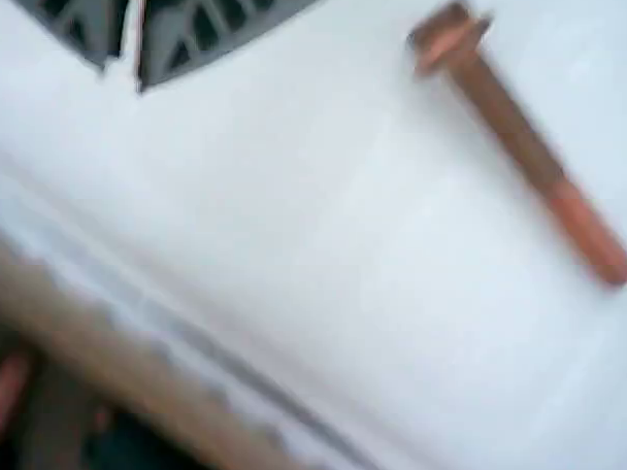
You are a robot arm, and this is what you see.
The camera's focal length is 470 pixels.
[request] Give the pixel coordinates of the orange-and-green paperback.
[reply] I can't spot any orange-and-green paperback.
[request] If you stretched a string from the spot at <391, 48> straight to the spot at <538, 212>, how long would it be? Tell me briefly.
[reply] Roughly 12.5 cm.
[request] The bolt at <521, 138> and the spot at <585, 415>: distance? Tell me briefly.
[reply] roughly 15.6 cm
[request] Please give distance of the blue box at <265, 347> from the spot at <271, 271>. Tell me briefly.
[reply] I don't see any blue box in this image.
